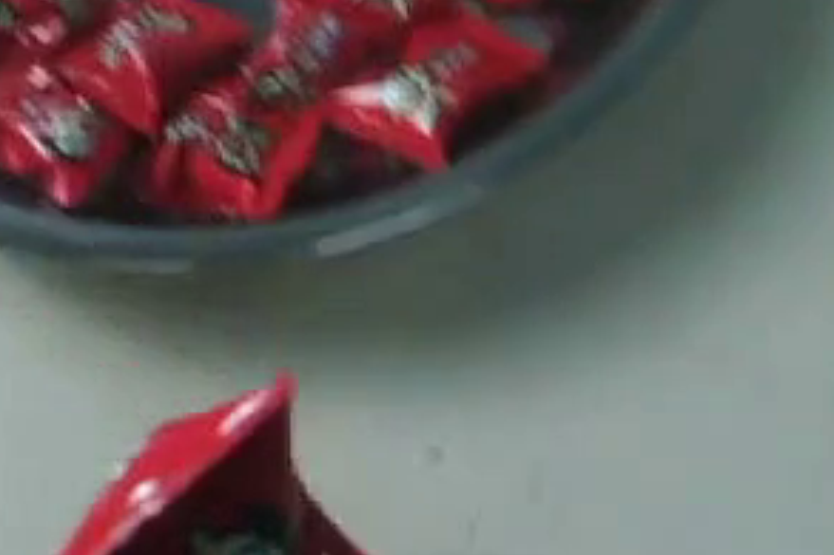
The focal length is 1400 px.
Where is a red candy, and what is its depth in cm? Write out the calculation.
Pixel: (163, 41)
Endpoints: (101, 103), (202, 2)
Apparent size = √((202 - 101)² + (103 - 2)²) = 143 px
True size ≈ 3.3 cm
Distance = focal length × true size / apparent size = 1400 × 3.3 / 143 = 32.3 cm
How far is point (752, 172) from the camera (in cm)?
30.5
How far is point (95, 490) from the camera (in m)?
0.298
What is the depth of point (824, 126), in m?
0.306
